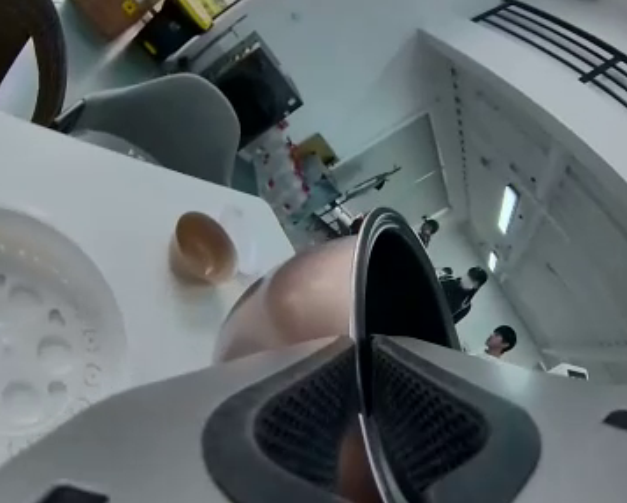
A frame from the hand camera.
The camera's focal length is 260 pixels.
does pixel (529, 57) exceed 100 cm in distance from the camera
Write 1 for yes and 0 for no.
1

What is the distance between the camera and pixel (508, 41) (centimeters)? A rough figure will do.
170

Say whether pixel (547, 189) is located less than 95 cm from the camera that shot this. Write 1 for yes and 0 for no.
0

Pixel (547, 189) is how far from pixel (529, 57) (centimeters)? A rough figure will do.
149

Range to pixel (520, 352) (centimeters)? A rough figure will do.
427

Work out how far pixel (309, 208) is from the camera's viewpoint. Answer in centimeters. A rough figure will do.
368

